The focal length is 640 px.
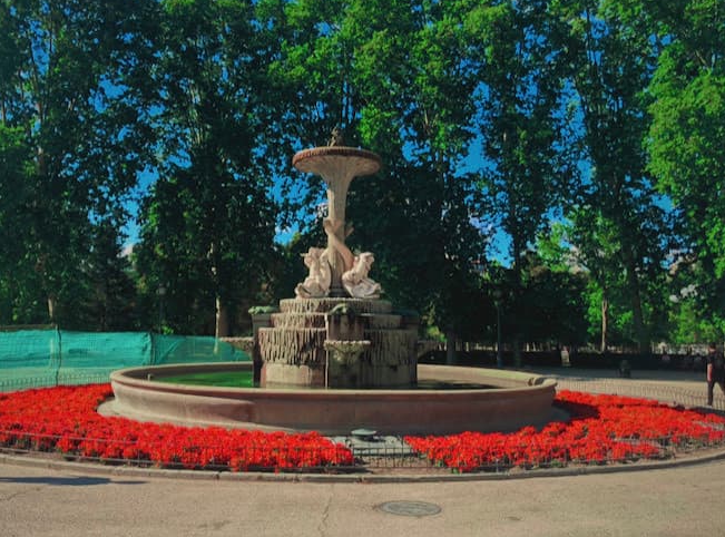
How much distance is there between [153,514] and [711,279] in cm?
3271

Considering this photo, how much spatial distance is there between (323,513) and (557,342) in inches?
1738

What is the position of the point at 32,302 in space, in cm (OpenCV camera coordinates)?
(-1599, 165, 3076)

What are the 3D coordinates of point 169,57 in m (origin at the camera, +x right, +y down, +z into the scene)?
(-11.14, -12.20, 36.66)

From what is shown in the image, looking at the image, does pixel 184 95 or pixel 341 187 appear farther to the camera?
pixel 184 95

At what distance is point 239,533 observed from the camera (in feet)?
20.0

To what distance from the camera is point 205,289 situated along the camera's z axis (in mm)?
34677

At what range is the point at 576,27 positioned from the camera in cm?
3511

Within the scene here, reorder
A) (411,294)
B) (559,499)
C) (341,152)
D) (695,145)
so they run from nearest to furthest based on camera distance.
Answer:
(559,499), (341,152), (695,145), (411,294)

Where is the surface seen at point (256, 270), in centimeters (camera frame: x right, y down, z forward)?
(-627, 10, 3785)

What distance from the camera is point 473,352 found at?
3972 centimetres

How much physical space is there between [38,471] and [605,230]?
34601mm

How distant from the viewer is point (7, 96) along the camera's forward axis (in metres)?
32.1

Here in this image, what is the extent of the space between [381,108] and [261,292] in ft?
61.6

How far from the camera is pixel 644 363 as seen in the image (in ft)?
118

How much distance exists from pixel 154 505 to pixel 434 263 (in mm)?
27308

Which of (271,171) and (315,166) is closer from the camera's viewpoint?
(315,166)

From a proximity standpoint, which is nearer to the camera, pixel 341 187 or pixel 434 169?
pixel 341 187

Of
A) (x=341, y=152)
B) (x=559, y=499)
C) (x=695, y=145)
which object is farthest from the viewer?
(x=695, y=145)

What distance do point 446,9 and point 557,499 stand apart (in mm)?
32197

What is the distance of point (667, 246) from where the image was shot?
36969mm

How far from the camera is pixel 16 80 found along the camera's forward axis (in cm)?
3202

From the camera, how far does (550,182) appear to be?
35980 mm
